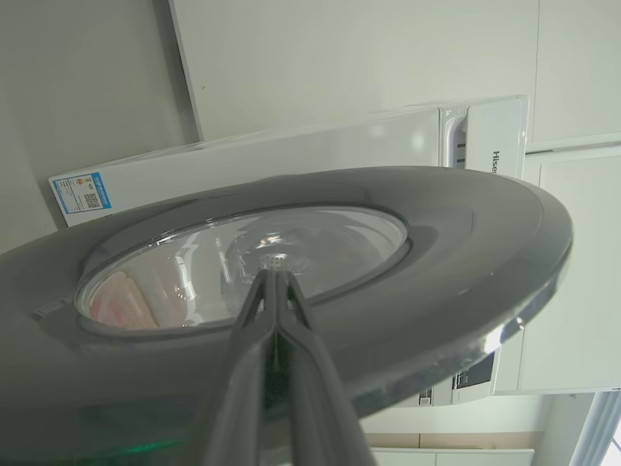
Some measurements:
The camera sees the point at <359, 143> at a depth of 391mm.
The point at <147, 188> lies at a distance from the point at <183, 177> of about 70mm.
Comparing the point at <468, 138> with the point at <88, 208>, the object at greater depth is the point at <88, 208>.
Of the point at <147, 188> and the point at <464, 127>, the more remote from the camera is the point at <147, 188>.
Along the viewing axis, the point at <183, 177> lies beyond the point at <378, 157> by 71mm.
